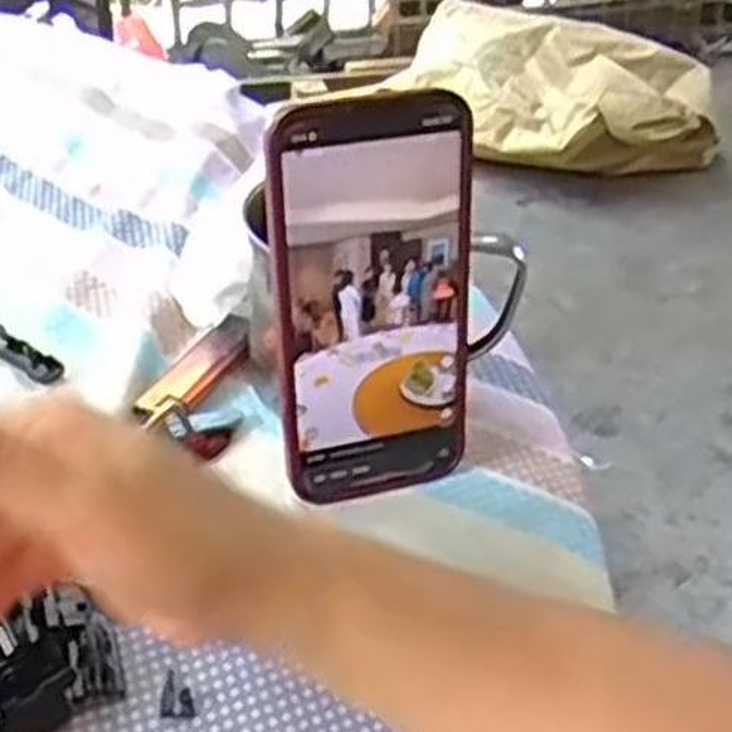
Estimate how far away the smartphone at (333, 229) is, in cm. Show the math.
Edges: (367, 95), (367, 497)
Real span across the view ≈ 15.3 cm
Apparent span = 497 - 95 = 402 px
Focal length ≈ 1080 px
Depth = focal length · real span / apparent span = 1080 · 15.3 / 402 = 41.1 cm
